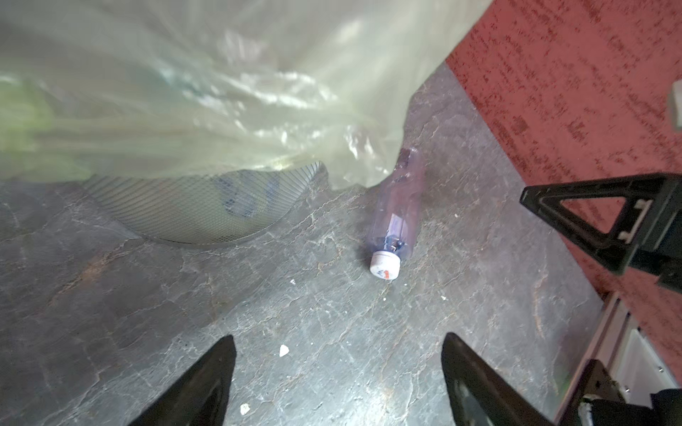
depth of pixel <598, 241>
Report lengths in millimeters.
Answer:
Roughly 173 millimeters
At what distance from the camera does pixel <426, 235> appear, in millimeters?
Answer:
Roughly 357 millimeters
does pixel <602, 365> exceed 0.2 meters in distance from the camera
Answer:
Yes
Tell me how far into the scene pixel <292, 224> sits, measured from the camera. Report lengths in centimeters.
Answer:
Roughly 27.8 centimeters
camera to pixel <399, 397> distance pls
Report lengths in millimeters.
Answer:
Roughly 252 millimeters
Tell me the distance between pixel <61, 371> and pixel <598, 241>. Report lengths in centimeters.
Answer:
Roughly 39.1 centimeters
